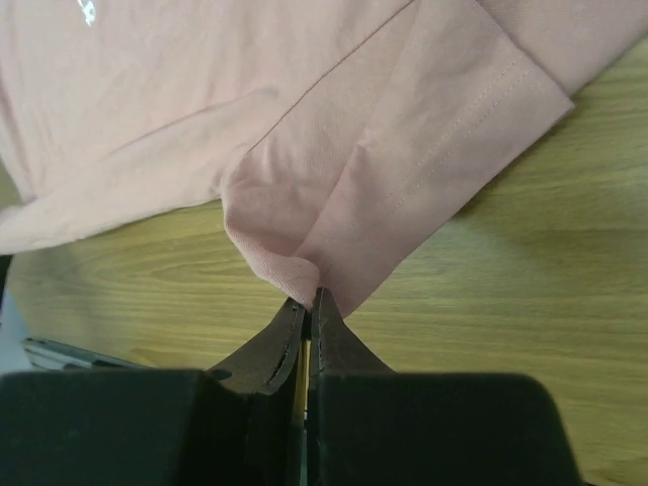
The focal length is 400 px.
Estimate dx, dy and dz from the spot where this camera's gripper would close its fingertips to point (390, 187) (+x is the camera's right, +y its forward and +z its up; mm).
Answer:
(32, 21, 44)

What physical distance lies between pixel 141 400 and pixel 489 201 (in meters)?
0.16

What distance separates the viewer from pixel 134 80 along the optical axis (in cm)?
27.5

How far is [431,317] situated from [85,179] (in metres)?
0.31

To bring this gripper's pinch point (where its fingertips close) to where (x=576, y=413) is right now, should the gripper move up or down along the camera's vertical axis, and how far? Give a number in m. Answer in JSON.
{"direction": "down", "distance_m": 0.056}

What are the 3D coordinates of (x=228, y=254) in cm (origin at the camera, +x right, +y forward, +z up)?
(-6.9, 28.3, -0.6)

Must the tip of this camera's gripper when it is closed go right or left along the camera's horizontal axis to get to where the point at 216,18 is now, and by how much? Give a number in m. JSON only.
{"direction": "left", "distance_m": 0.054}

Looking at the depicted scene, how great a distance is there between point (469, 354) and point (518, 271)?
0.05m

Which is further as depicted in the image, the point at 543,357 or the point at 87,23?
the point at 87,23

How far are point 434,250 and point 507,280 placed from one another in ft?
0.11

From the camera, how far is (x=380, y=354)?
23.3 centimetres

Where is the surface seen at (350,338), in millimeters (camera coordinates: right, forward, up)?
(6, 94, -22)

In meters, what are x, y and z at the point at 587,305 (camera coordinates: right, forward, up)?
(0.105, 0.159, -0.024)

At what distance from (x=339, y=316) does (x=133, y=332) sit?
394 mm

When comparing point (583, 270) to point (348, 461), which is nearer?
point (348, 461)

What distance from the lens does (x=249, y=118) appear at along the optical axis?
21.8cm

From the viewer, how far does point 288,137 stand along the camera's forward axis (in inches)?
7.74

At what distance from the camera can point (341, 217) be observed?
178 mm

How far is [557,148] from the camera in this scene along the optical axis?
0.14 m

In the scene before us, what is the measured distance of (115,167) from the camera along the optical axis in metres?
0.31

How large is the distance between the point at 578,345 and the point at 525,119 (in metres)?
0.10

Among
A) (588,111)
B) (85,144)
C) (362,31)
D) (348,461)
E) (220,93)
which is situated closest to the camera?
(348,461)

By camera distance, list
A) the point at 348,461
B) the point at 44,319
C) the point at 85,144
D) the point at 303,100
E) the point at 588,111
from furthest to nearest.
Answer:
the point at 44,319
the point at 85,144
the point at 303,100
the point at 588,111
the point at 348,461

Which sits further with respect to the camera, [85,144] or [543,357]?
[85,144]

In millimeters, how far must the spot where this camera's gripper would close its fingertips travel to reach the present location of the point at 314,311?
34

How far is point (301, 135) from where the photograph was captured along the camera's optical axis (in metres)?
0.19

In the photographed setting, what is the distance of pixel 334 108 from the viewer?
7.22 inches
